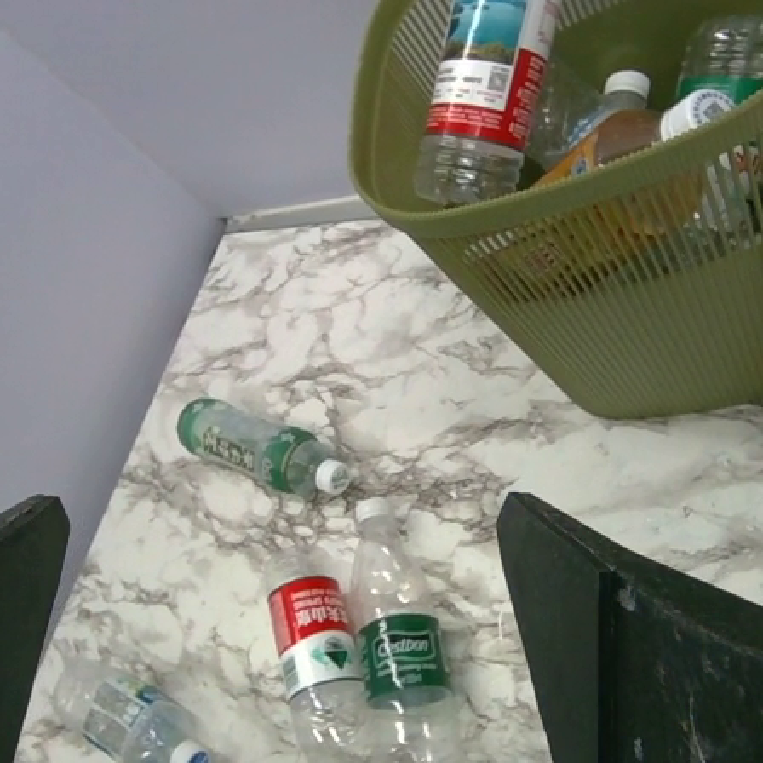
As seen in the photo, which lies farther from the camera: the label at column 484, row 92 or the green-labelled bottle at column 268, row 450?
green-labelled bottle
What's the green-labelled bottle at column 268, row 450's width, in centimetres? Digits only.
5.8
